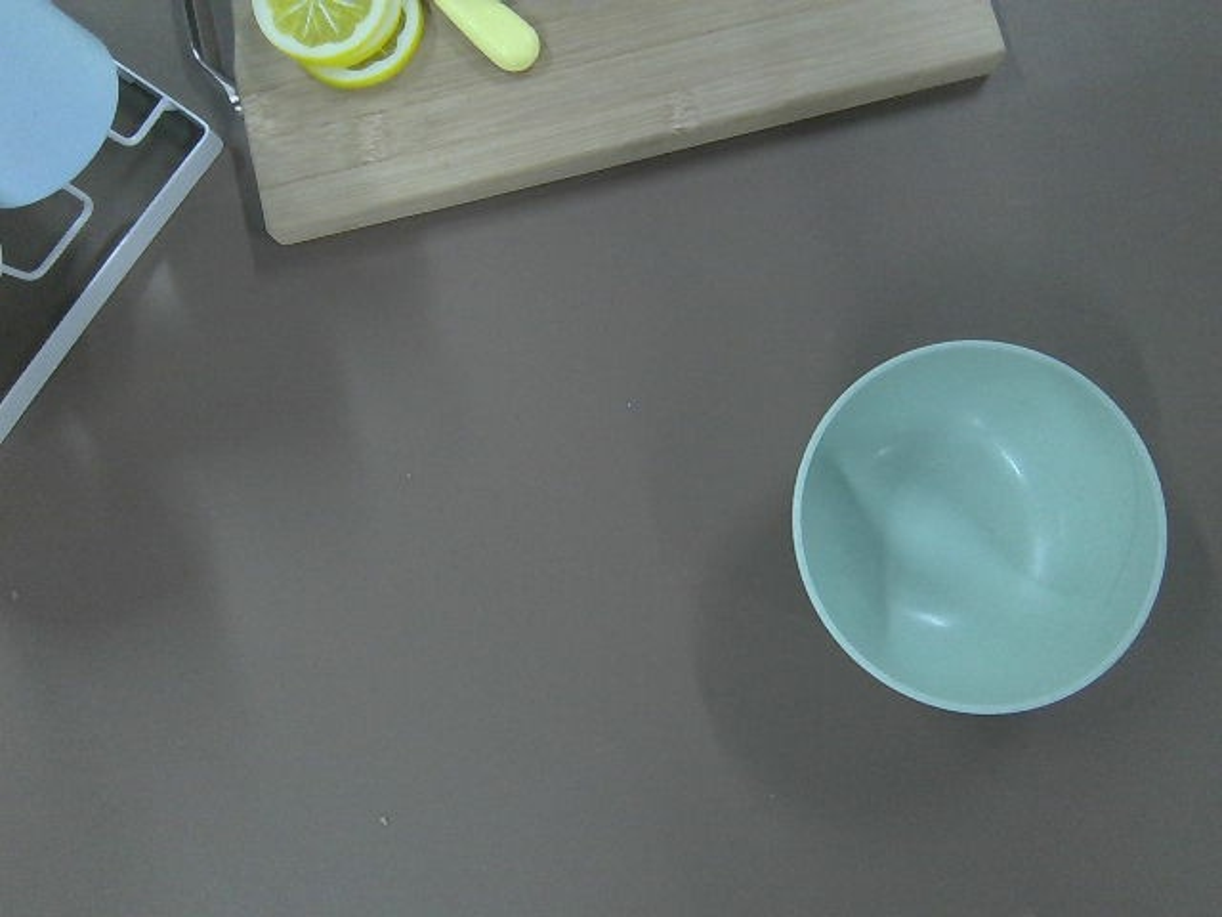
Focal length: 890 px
camera to the bowl at (982, 514) distance pls
Roughly is fine.
Answer: 377 mm
the bowl at (982, 514), width
Roughly is fine.
Answer: 135 mm
